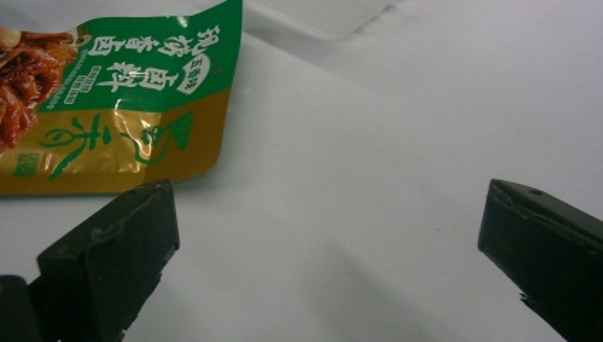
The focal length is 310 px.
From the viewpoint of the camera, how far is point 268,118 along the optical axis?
0.205m

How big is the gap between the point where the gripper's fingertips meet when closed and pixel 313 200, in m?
0.057

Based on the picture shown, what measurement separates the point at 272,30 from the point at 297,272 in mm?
207

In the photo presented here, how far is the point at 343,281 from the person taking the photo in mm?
144

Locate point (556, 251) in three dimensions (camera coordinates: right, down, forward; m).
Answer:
(0.054, 0.017, 0.064)

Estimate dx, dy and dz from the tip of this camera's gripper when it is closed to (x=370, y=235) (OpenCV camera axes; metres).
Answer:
(0.026, 0.026, 0.044)

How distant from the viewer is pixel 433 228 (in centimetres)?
15.8

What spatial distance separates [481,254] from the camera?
0.149 m

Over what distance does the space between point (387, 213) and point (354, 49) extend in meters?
0.145

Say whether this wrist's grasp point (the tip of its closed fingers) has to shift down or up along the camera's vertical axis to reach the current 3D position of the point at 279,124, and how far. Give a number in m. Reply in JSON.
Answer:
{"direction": "up", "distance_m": 0.036}

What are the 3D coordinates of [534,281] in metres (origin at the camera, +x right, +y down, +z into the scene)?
(0.054, 0.026, 0.071)

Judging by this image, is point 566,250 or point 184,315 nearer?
point 566,250

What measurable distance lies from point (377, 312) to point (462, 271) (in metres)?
0.046

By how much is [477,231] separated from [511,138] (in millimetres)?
72

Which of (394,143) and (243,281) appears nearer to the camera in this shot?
(243,281)

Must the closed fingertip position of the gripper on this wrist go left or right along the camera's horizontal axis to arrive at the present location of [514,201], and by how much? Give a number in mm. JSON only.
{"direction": "right", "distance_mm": 43}

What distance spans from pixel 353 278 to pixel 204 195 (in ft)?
0.300

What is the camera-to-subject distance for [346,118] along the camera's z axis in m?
0.203

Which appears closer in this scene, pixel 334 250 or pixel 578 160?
pixel 334 250

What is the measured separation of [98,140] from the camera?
0.614 ft

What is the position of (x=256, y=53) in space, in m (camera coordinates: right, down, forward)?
(-0.035, -0.094, 0.247)

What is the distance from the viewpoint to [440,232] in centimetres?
15.6

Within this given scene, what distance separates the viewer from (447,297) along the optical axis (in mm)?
139

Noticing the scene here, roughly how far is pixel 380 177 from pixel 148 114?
0.494 ft

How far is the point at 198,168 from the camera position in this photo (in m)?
0.157

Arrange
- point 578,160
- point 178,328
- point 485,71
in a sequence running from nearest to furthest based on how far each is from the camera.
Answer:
point 178,328
point 578,160
point 485,71

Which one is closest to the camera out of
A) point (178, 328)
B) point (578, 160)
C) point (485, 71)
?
point (178, 328)
